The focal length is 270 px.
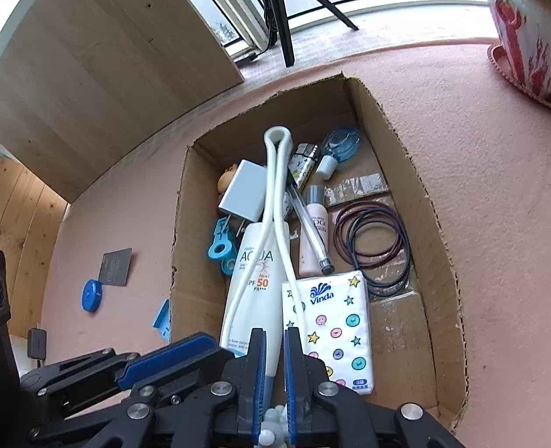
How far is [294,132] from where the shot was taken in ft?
0.82

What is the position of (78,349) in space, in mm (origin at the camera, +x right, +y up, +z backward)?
(-311, -182, -304)

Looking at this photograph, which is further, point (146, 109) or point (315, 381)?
point (146, 109)

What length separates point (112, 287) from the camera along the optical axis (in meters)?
0.32

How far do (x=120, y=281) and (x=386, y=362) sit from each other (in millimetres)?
327

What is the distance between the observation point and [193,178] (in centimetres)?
23.9

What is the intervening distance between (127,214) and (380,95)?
38.3 centimetres

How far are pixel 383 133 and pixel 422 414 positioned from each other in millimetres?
172

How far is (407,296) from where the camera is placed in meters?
0.16

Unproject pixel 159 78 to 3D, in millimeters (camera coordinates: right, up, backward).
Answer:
(-191, 253, -381)

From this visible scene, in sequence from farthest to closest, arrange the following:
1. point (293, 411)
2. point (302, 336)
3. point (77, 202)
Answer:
1. point (77, 202)
2. point (302, 336)
3. point (293, 411)

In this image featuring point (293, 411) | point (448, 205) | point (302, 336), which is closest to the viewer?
point (293, 411)

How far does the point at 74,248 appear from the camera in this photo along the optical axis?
0.44m

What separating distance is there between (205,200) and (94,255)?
0.28m

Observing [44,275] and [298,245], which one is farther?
[44,275]

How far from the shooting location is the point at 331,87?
21.0cm

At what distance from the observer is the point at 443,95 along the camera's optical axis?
0.744 feet

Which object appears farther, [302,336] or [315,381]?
[302,336]

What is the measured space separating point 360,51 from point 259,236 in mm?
307

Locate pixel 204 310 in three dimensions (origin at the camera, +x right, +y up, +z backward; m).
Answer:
(-0.055, -0.066, -0.195)

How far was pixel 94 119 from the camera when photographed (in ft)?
1.36

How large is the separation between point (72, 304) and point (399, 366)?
1.619 ft

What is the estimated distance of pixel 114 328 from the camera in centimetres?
28.2
